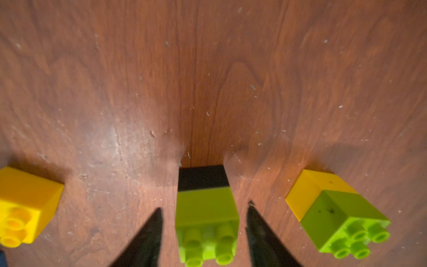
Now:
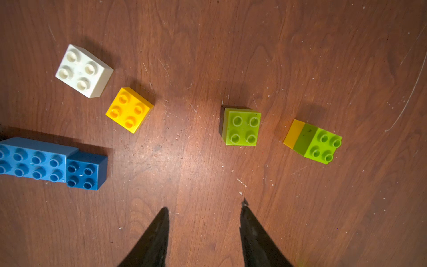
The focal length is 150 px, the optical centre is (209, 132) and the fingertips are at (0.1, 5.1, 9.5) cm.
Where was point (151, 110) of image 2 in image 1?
[63, 191]
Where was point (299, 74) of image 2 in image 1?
[315, 103]
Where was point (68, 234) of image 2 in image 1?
out of view
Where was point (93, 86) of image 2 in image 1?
out of view
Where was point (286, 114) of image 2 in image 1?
[291, 164]
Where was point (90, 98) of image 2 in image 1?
out of view
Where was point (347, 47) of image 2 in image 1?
[419, 38]
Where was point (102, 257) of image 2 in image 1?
out of view
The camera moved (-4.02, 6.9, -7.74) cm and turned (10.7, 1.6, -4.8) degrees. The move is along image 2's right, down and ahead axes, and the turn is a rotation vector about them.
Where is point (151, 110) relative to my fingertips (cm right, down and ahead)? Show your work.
Match in image 1: (63, 191)
Lens distortion: small
Corrected for the turn = (63, 191) rotated by (-10.7, -1.6, 4.8) degrees = (34, 214)
Shift in x = 34 - 151 = -117 px
Pixels from centre = 34 - 209 = -175 px
Depth = (focal length * move right - pixels from centre * move ahead) / shift = (150 * (-4.02) - (-175) * (-7.74)) / (-117) = (-603 - 1354.5) / (-117) = -1957.5 / (-117) = 16.7 cm
Right of the camera: about -6.4 cm
Down from the camera: about -2.2 cm
Offset = (right, down, depth) - fingertips = (-6.4, -2.2, 16.7) - (0.1, 5.1, 9.5) = (-6.5, -7.3, 7.2) cm
If I closed now, would that point be between the fingertips? no
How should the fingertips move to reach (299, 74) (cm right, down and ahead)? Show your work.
Match in image 1: (315, 103)
Lens distortion: small
Corrected for the turn = (315, 103) rotated by (-10.7, -1.6, 4.8) degrees = (308, 140)
Shift in y = 140 - 74 = 66 px
Pixels from centre = 140 - 132 = 8 px
Depth = (focal length * move down - pixels from centre * move ahead) / shift = (150 * 6.9 - 8 * (-7.74)) / 66 = (1035 - (-61.92)) / 66 = 1096.92 / 66 = 16.6 cm
Right of the camera: about 9.9 cm
Down from the camera: about -6.0 cm
Offset = (right, down, depth) - fingertips = (9.9, -6.0, 16.6) - (0.1, 5.1, 9.5) = (9.8, -11.1, 7.1) cm
If I closed now, would that point be between the fingertips? no
